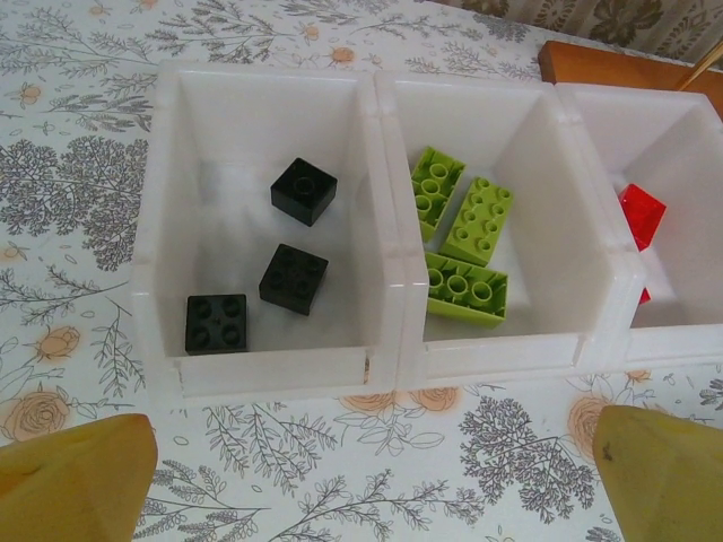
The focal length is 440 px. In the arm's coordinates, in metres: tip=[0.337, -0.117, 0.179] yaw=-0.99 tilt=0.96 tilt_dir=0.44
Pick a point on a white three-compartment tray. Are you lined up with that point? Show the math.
White three-compartment tray: at (384, 364)
Spot straight below the gripper: (314, 478)
Gap right in the image ≈ 0.030 m
Gap up in the image ≈ 0.051 m
Image right, in the arm's axes = (cos(yaw), sin(yaw)) = (cos(-0.99), sin(-0.99)) = (0.549, -0.836)
Image up, in the arm's axes = (-sin(yaw), cos(yaw)) = (0.836, 0.549)
Move = gap right * image right + gap up * image up = 0.030 * (0.549, -0.836) + 0.051 * (0.836, 0.549) = (0.059, 0.003) m
New position = tip + move = (0.337, -0.117) + (0.059, 0.003) = (0.396, -0.114) m
Length of the move = sqrt(0.059^2 + 0.003^2) = 0.059 m
Lined up (within 0.02 m)? 0.059 >= 0.02, so no
